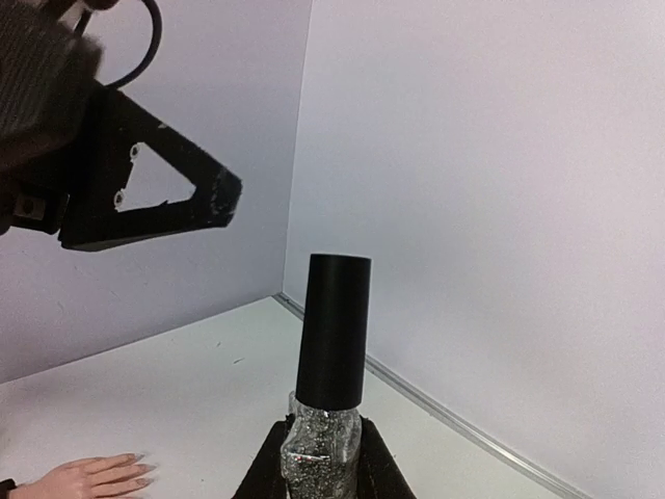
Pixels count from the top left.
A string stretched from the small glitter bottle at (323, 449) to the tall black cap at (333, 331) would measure 27 mm.
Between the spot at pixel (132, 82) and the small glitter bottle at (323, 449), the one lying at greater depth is the spot at pixel (132, 82).
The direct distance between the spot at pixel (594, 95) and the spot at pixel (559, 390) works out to 423 mm.
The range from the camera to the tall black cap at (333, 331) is 77 mm.
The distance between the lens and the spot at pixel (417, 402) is 611 mm.
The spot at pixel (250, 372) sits 623 mm from the camera.
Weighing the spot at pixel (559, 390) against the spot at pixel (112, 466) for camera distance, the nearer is the spot at pixel (112, 466).
